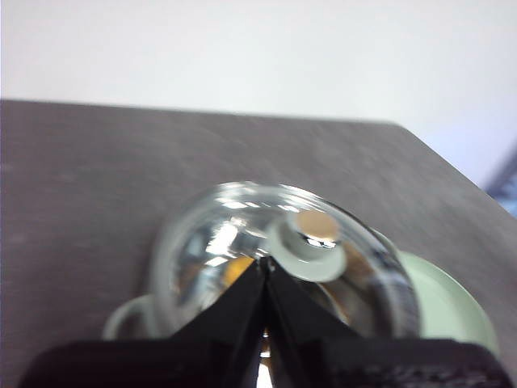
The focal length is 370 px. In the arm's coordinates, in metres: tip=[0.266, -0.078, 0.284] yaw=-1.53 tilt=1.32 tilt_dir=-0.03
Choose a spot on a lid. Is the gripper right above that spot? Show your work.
Lid: at (243, 222)
Going straight down, the gripper lands: below the image
Offset right in the image: about 0.020 m
Offset up in the image: about 0.223 m
Image right, in the arm's axes = (cos(yaw), sin(yaw)) = (cos(-1.53), sin(-1.53)) = (0.041, -0.999)
Image up, in the arm's axes = (-sin(yaw), cos(yaw)) = (0.999, 0.041)
Move = offset right * image right + offset up * image up = 0.020 * (0.041, -0.999) + 0.223 * (0.999, 0.041) = (0.224, -0.011) m
Goal = tip + move = (0.266, -0.078) + (0.224, -0.011) = (0.490, -0.089) m
Distance to move = sqrt(0.224^2 + (-0.011)^2) = 0.224 m
Lined up (within 0.02 m)? 0.224 >= 0.02, so no
